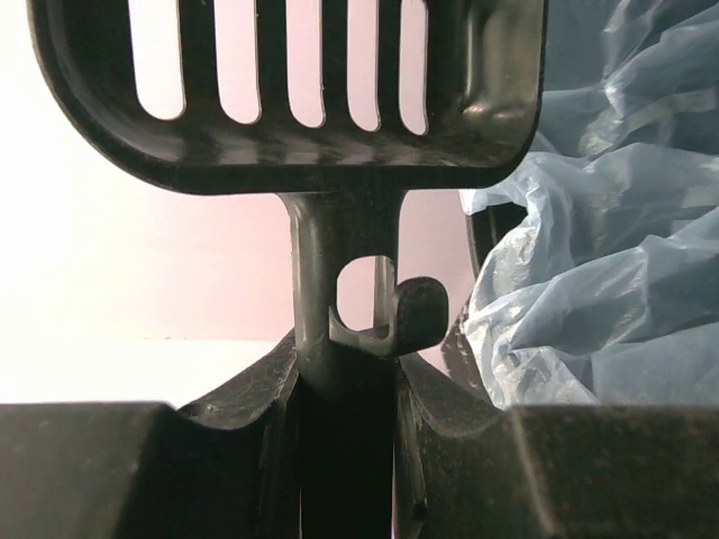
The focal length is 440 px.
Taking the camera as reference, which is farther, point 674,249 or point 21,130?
point 21,130

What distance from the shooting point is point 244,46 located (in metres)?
0.452

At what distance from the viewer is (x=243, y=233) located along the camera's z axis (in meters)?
0.629

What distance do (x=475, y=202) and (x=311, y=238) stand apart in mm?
122

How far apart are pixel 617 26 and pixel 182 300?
2.215 ft

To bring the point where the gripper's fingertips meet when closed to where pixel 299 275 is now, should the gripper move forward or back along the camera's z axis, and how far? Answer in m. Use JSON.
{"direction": "back", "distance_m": 0.056}

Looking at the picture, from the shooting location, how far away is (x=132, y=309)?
72.2 centimetres

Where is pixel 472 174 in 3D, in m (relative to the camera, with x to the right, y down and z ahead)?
(0.026, -0.021, 0.093)

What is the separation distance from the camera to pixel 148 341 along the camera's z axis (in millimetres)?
770

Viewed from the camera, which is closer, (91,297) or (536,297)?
(536,297)

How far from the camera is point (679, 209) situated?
17.8 cm

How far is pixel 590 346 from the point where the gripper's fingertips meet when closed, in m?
0.096

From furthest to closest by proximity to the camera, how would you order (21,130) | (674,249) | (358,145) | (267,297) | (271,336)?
(271,336), (267,297), (21,130), (674,249), (358,145)

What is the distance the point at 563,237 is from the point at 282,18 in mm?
132

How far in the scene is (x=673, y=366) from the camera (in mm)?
135

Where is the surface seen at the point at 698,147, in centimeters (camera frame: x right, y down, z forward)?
(15.6, -5.6, 19.6)

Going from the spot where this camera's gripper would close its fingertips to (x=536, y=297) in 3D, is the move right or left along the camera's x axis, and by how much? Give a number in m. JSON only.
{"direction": "right", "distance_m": 0.072}

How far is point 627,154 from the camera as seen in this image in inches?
7.18

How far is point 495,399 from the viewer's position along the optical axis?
6.78 inches

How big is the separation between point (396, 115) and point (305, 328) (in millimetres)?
57

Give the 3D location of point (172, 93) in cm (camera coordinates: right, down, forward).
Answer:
(-19.4, -19.4, 47.4)

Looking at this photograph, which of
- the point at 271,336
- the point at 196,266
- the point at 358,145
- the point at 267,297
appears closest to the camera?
the point at 358,145

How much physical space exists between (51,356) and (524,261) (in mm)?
804

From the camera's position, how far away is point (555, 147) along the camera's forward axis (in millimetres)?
206

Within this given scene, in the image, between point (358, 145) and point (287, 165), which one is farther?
point (358, 145)

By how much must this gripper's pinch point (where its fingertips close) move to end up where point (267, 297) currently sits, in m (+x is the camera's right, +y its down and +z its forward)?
(-0.136, 0.022, 0.577)

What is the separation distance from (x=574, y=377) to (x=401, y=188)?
9.8 cm
